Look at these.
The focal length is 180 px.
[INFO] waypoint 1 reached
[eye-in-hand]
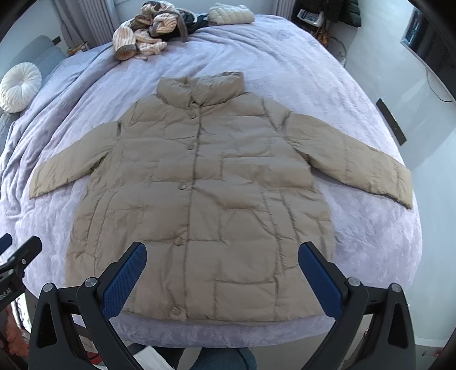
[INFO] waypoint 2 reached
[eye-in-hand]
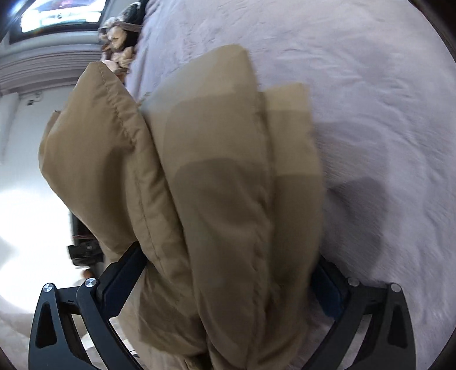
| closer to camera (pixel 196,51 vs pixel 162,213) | pixel 162,213 |
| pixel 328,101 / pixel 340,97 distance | 7 millimeters |
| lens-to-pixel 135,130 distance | 87 millimeters |
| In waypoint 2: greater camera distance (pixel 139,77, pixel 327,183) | pixel 139,77 |
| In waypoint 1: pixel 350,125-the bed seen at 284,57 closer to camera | pixel 350,125 |
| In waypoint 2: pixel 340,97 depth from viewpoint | 69 millimeters |
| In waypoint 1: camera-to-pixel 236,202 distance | 254 millimeters |
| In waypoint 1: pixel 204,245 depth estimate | 224 millimeters |
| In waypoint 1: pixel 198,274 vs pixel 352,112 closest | pixel 198,274 |
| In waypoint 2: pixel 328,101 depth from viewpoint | 76 millimeters |
